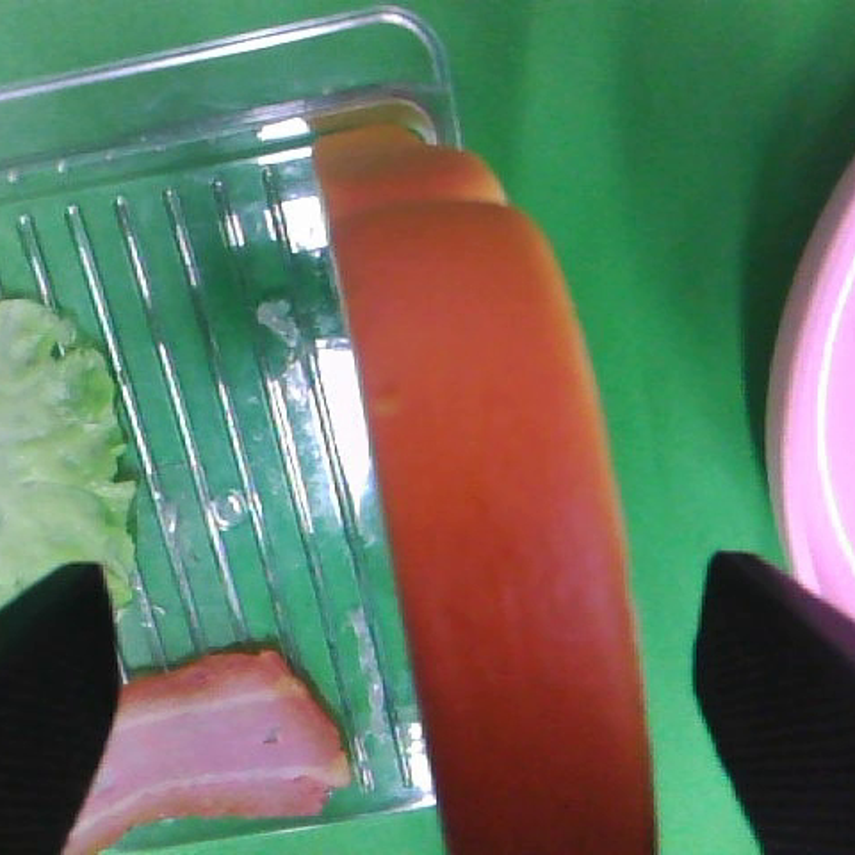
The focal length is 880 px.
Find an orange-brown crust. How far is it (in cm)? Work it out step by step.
Position in the image: (487, 535)
Edge pixels: (395, 552), (617, 510)
Size in the image = √((617 − 395)² + (552 − 510)²) = 226 px
Real size ≈ 1.7 cm
Distance = focal length × real size ÷ size in the image = 880 × 1.7 ÷ 226 = 6.6 cm
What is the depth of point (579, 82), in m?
0.187
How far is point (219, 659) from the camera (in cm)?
22.2
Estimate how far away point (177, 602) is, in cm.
22.2
